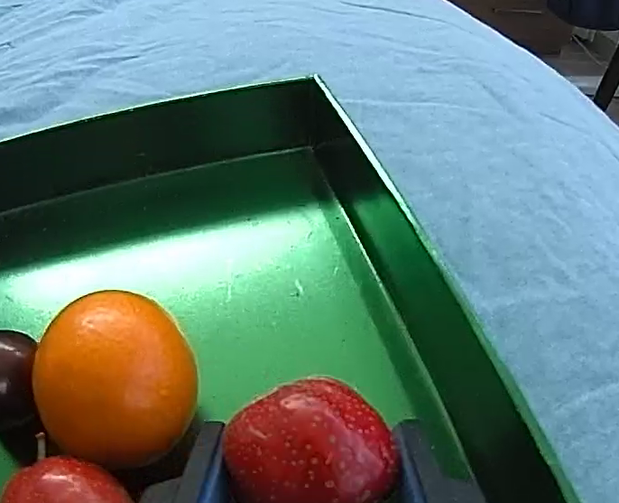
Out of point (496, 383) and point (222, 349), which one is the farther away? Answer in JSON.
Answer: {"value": "point (222, 349)"}
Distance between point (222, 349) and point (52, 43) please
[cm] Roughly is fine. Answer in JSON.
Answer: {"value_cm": 28}
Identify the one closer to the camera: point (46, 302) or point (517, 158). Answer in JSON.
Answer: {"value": "point (46, 302)"}
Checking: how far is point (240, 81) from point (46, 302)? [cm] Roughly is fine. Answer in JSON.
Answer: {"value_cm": 15}
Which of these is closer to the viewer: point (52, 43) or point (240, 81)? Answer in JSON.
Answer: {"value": "point (240, 81)"}
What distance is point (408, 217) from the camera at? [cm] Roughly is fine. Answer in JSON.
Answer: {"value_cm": 14}
